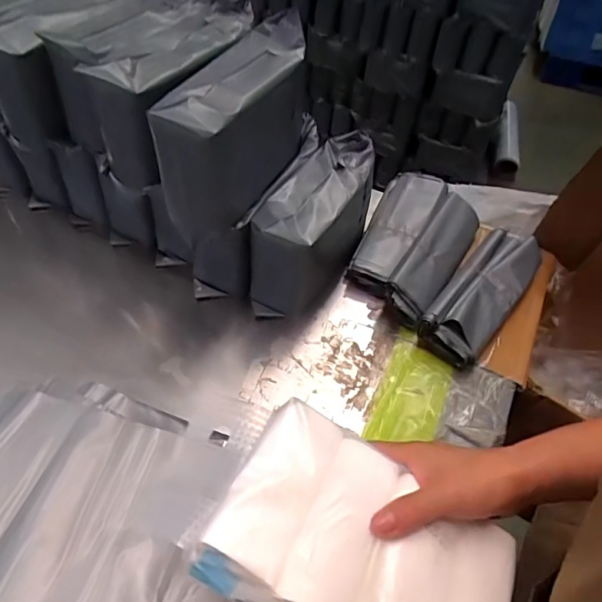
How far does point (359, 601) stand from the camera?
0.298 metres

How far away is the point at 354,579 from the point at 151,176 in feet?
1.420

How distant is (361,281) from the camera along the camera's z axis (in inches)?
24.24

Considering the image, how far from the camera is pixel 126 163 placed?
556 millimetres

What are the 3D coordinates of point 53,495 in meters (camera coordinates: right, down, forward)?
(-0.221, 0.174, 0.453)

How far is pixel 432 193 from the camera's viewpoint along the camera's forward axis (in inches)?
25.71

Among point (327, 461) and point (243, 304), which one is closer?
point (327, 461)

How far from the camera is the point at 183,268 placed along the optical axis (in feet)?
2.069

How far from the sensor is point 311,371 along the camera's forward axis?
0.559m

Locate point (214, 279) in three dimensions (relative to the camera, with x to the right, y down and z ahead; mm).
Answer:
(-102, -26, 601)

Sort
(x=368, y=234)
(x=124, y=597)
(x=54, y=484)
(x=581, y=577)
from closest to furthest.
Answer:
(x=581, y=577), (x=124, y=597), (x=54, y=484), (x=368, y=234)

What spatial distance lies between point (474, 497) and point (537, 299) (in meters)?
0.356

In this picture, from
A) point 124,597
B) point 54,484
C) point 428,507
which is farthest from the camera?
point 54,484

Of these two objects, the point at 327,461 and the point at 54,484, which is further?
the point at 54,484

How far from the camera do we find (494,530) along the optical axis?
355 mm

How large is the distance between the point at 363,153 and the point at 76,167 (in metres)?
0.344

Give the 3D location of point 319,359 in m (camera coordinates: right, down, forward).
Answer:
(0.020, 0.065, 0.566)

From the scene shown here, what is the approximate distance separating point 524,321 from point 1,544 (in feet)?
1.930

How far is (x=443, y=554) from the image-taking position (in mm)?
331

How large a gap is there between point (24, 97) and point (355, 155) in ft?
1.199

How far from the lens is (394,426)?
0.519m

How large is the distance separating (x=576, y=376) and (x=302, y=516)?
1.963 feet

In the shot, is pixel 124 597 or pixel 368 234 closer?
pixel 124 597
